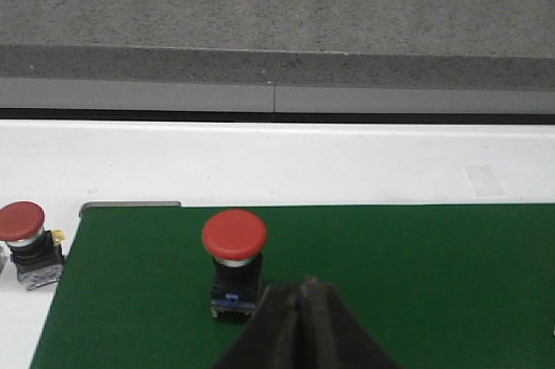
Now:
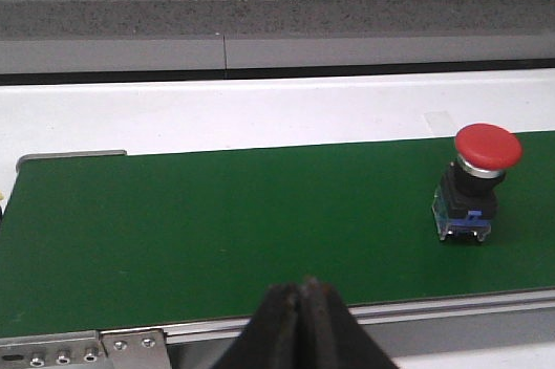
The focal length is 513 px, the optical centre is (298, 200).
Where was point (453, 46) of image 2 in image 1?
[499, 101]
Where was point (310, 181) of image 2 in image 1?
[352, 243]
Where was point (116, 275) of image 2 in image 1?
[167, 328]
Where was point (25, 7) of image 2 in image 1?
[93, 53]
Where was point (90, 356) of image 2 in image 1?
out of view
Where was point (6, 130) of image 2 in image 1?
[68, 165]
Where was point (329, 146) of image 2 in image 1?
[372, 206]
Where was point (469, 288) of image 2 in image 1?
[504, 368]
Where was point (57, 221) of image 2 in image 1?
[115, 270]
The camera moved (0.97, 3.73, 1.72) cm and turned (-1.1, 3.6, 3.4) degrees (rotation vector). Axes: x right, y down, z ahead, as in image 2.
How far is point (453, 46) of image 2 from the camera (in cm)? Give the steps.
Same point in image 1: (499, 101)
Lens distortion: small
With the camera's turn undone = (499, 101) rotated by (1.1, -3.6, -3.4) degrees = (457, 82)
Shift in y = 82 - 46 = 36 px
Pixels from centre = 82 - 200 = -118 px
Depth = (focal length * move down - pixels from centre * move ahead) / shift = (513 * 3.73 - (-118) * 1.72) / 36 = (1913.49 - (-202.96)) / 36 = 2116.45 / 36 = 58.8 cm
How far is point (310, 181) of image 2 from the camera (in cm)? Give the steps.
Same point in image 1: (352, 243)
Lens distortion: small
With the camera's turn undone = (352, 243) rotated by (1.1, -3.6, -3.4) degrees = (322, 231)
Shift in y = 231 - 181 = 50 px
Pixels from centre = 231 - 200 = 31 px
Depth = (focal length * move down - pixels from centre * move ahead) / shift = (513 * 3.73 - 31 * 1.72) / 50 = (1913.49 - 53.32) / 50 = 1860.17 / 50 = 37.2 cm
